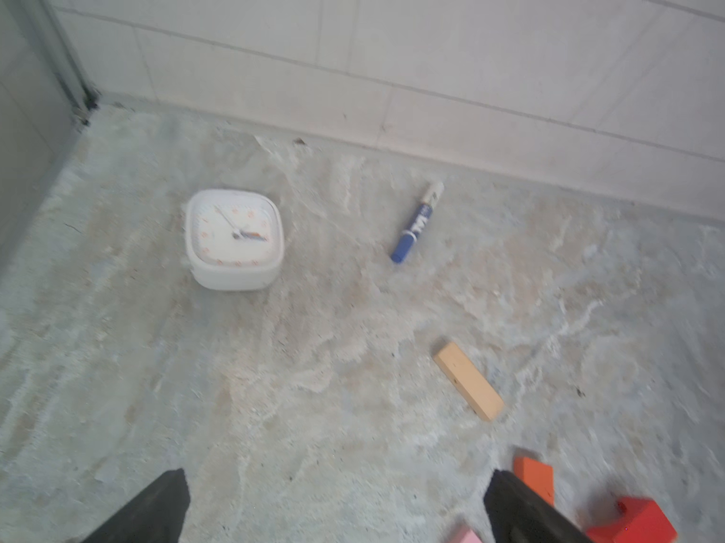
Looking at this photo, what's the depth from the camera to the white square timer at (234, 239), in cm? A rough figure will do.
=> 32
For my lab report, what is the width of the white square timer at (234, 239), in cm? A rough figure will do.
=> 9
